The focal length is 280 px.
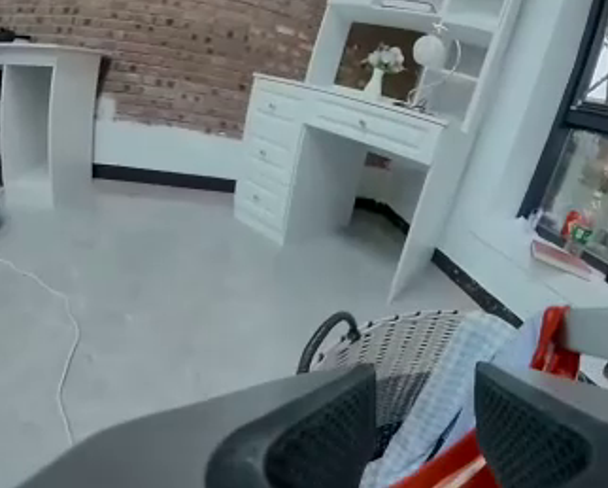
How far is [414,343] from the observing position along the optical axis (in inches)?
17.78

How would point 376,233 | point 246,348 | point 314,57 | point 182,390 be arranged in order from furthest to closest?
point 376,233 > point 314,57 > point 246,348 > point 182,390

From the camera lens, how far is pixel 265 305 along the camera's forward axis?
1.07 metres

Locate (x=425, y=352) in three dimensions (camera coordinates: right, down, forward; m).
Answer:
(0.203, 0.201, 0.466)

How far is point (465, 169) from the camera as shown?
1.29 meters

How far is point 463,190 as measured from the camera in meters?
1.30

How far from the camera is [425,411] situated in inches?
18.92

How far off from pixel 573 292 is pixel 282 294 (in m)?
1.10

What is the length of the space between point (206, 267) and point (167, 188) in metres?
0.93

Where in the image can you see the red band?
[423, 487]

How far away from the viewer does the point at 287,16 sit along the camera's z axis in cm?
158.2

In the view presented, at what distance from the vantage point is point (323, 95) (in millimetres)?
1095

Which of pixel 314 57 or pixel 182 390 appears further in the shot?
pixel 314 57

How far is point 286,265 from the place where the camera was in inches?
51.96

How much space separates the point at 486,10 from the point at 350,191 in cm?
126.9

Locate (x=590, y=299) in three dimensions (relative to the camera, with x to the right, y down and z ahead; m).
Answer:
(0.946, 0.227, 0.646)

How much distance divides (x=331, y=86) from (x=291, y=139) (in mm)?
727

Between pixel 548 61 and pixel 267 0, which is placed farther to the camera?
pixel 267 0
